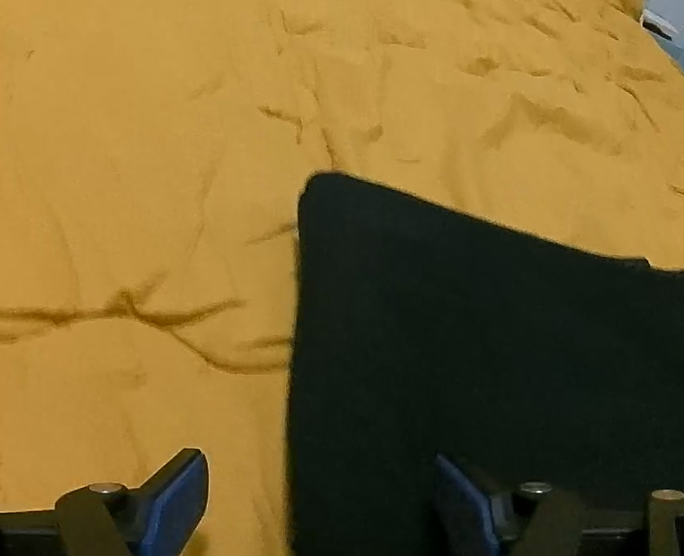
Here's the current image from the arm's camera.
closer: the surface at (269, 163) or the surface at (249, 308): The surface at (249, 308)
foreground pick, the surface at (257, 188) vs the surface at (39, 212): The surface at (39, 212)
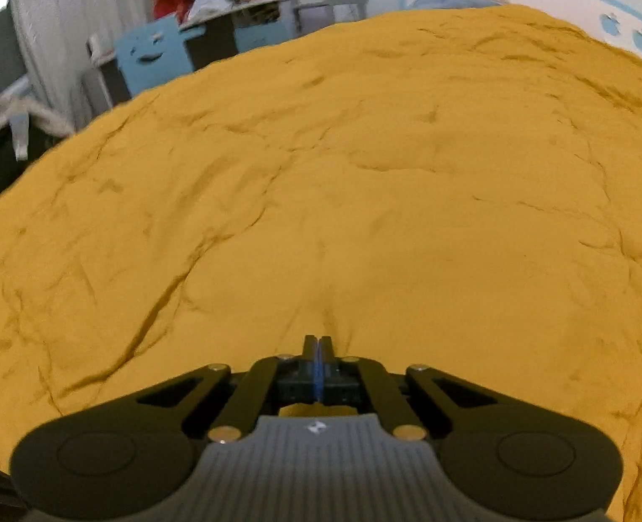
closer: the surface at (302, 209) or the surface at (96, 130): The surface at (302, 209)
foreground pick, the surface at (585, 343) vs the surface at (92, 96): The surface at (585, 343)
